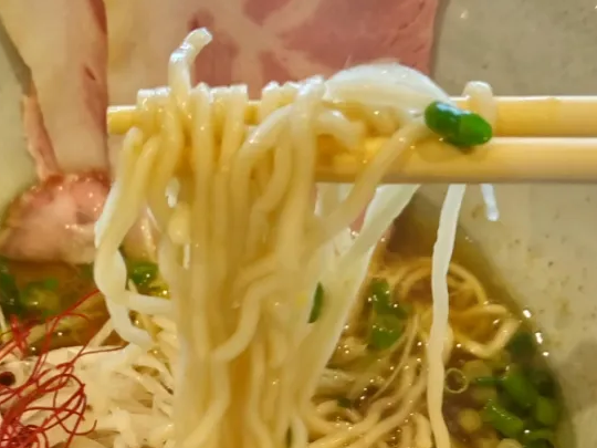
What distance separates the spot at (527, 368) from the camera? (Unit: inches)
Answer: ~13.0 in
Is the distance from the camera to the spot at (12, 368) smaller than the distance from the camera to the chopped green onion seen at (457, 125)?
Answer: no
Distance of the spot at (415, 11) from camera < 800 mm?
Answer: yes
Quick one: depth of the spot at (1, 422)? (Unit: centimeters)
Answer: ~30.3 cm
